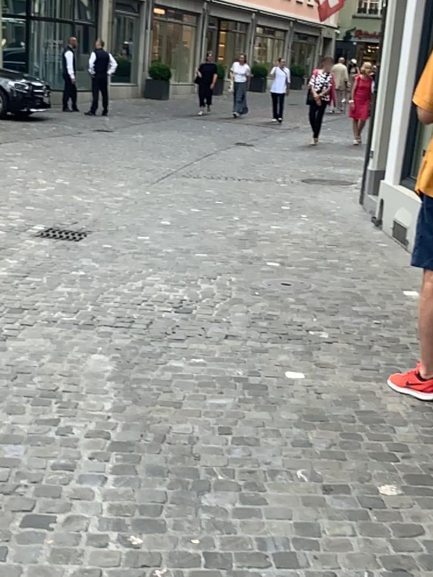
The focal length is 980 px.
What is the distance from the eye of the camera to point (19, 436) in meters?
3.47

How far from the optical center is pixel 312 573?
2.62 metres

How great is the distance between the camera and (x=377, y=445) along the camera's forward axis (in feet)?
11.8

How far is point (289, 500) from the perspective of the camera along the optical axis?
3.08 meters

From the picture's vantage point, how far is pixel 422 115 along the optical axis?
392 centimetres

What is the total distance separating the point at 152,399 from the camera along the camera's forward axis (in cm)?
395

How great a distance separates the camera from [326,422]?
12.5ft

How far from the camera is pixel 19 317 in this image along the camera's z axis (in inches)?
196

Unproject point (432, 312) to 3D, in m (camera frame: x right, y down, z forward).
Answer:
(0.91, 0.10, 4.12)

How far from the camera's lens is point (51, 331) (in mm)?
4803

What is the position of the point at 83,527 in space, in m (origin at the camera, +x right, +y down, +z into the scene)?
(-0.39, 0.70, 2.81)
